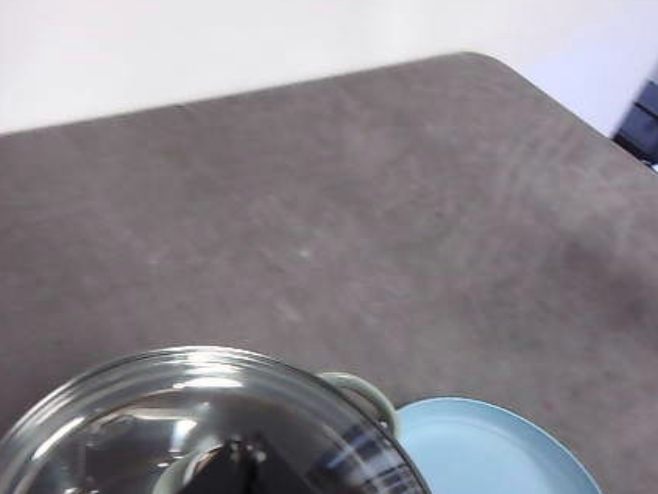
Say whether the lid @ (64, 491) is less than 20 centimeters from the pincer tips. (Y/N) N
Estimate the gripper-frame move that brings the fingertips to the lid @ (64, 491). left by 9.7 centimeters; down by 14.9 centimeters; forward by 20.6 centimeters
